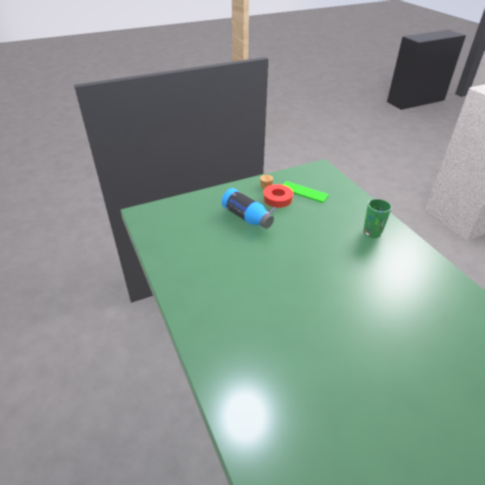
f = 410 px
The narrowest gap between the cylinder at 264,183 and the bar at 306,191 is 2 cm.
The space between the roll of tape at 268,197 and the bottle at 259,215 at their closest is 4 cm.
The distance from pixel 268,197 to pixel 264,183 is 6 cm.
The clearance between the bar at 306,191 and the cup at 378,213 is 12 cm.
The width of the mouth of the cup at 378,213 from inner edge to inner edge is 4 cm.
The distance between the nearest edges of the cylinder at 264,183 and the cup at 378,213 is 24 cm.
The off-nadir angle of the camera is 49°.
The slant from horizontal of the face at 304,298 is 0°.
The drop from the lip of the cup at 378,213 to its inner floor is 7 cm.
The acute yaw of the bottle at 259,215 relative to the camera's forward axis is 45°.
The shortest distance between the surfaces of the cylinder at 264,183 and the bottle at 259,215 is 8 cm.
